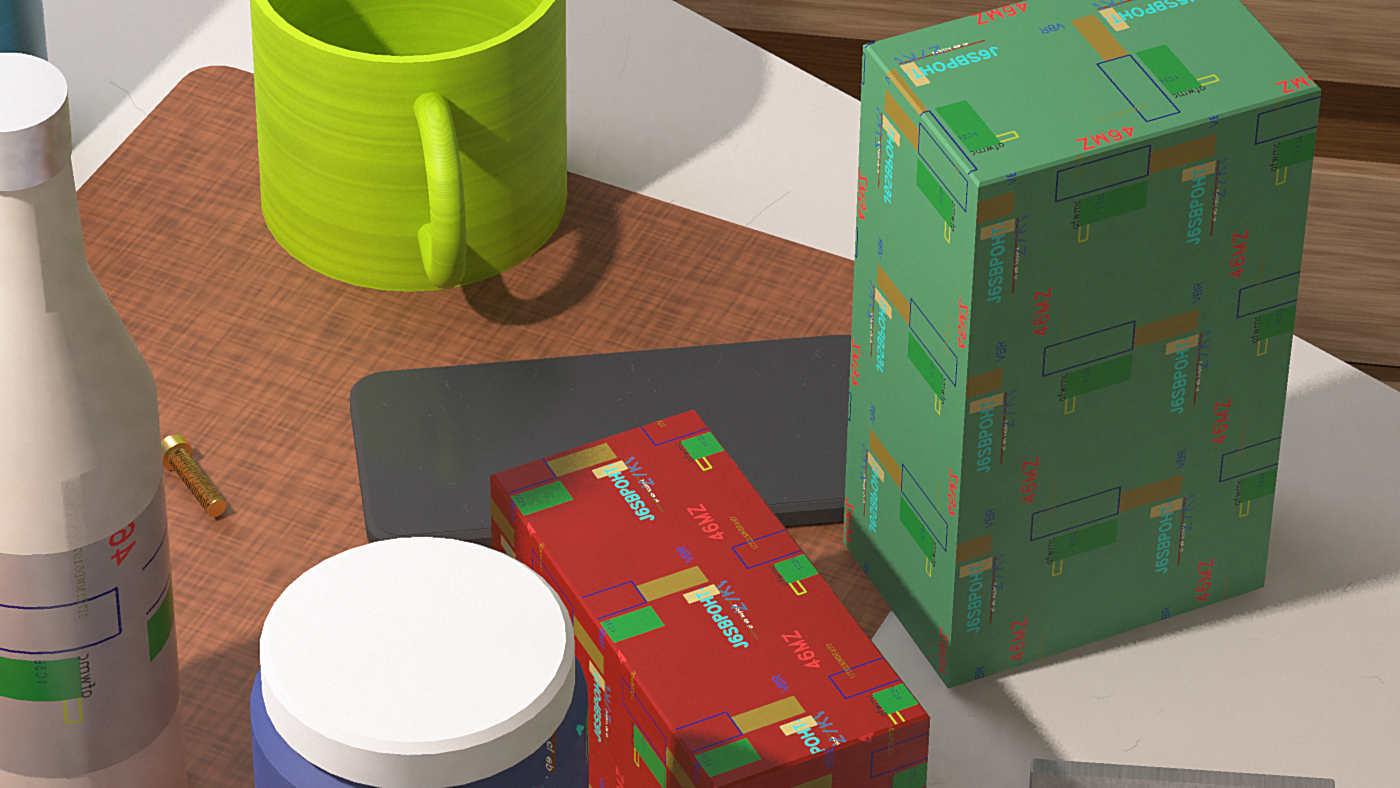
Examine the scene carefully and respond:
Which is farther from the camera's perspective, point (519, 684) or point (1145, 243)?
point (1145, 243)

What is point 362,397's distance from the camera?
1.41m

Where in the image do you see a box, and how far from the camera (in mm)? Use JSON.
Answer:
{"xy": [1071, 319], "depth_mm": 1270}

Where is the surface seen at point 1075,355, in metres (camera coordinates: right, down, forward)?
(0.095, -0.010, 1.279)

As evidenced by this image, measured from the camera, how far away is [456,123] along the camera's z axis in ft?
4.67

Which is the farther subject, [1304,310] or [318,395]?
[1304,310]

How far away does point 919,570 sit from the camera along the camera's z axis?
4.372 feet

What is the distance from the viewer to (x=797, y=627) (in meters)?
1.25

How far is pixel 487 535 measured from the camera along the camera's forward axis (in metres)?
1.37

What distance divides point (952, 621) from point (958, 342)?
92mm

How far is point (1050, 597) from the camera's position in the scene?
52.45 inches

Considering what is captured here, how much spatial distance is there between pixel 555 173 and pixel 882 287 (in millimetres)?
194

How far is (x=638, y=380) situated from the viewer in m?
1.42

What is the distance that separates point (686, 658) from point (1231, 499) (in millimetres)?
177

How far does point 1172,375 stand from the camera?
1299 millimetres

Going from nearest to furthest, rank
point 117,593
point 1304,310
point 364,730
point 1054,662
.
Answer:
point 364,730, point 117,593, point 1054,662, point 1304,310

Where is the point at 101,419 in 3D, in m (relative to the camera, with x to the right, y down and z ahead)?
(-0.142, 0.006, 1.192)

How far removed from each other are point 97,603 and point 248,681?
4.83 inches
